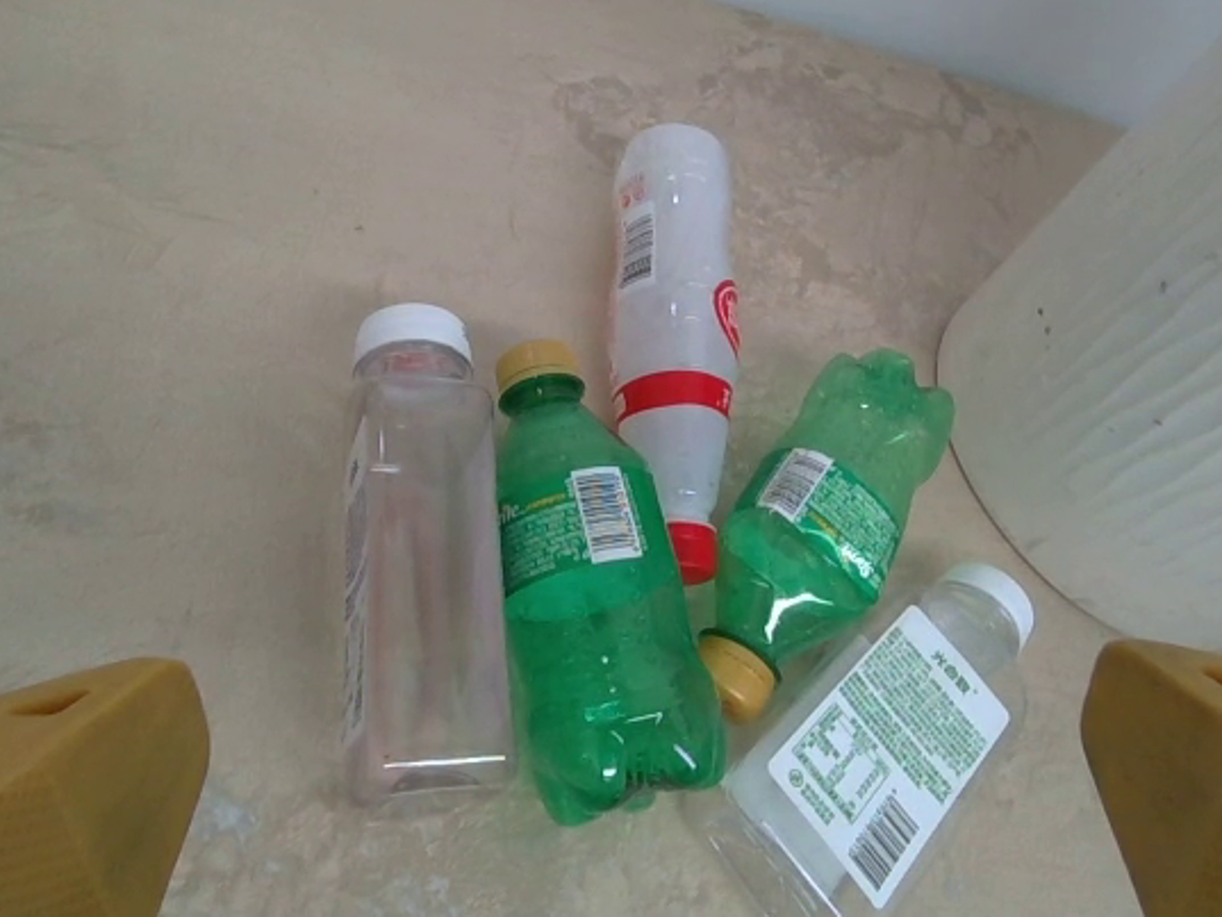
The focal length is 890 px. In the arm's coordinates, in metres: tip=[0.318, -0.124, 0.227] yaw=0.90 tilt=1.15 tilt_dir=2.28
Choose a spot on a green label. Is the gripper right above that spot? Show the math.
Green label: at (888, 736)
Where the gripper would land: (345, 910)
Offset right in the picture ≈ 0.162 m
Offset up in the picture ≈ 0.053 m
Picture right, in the arm's axes = (cos(yaw), sin(yaw)) = (cos(0.90), sin(0.90)) = (0.622, 0.783)
Picture up, in the arm's axes = (-sin(yaw), cos(yaw)) = (-0.783, 0.622)
Move = offset right · picture right + offset up · picture up = 0.162 · (0.622, 0.783) + 0.053 · (-0.783, 0.622) = (0.059, 0.160) m
New position = tip + move = (0.318, -0.124) + (0.059, 0.160) = (0.377, 0.036) m
Length of the move = √(0.059² + 0.160²) = 0.171 m
Lined up (within 0.02 m)? 0.171 ≥ 0.02, so no
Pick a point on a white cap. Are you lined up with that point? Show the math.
White cap: at (413, 328)
Where the gripper would land: (345, 910)
Offset right in the picture ≈ -0.017 m (measured in the arm's xy plane; from this camera angle, the point appears right of the landing spot)
Offset up in the picture ≈ 0.164 m
Picture right, in the arm's axes = (cos(yaw), sin(yaw)) = (cos(0.90), sin(0.90)) = (0.622, 0.783)
Picture up, in the arm's axes = (-sin(yaw), cos(yaw)) = (-0.783, 0.622)
Move = offset right · picture right + offset up · picture up = -0.017 · (0.622, 0.783) + 0.164 · (-0.783, 0.622) = (-0.139, 0.089) m
New position = tip + move = (0.318, -0.124) + (-0.139, 0.089) = (0.179, -0.035) m
Length of the move = √((-0.139)² + 0.089²) = 0.165 m
Lined up (within 0.02 m)? 0.165 ≥ 0.02, so no
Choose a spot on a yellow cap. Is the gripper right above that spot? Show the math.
Yellow cap: at (740, 679)
Where the gripper would land: (345, 910)
Offset right in the picture ≈ 0.112 m
Offset up in the picture ≈ 0.068 m
Picture right, in the arm's axes = (cos(yaw), sin(yaw)) = (cos(0.90), sin(0.90)) = (0.622, 0.783)
Picture up, in the arm's axes = (-sin(yaw), cos(yaw)) = (-0.783, 0.622)
Move = offset right · picture right + offset up · picture up = 0.112 · (0.622, 0.783) + 0.068 · (-0.783, 0.622) = (0.016, 0.130) m
New position = tip + move = (0.318, -0.124) + (0.016, 0.130) = (0.334, 0.006) m
Length of the move = √(0.016² + 0.130²) = 0.131 m
Lined up (within 0.02 m)? 0.131 ≥ 0.02, so no
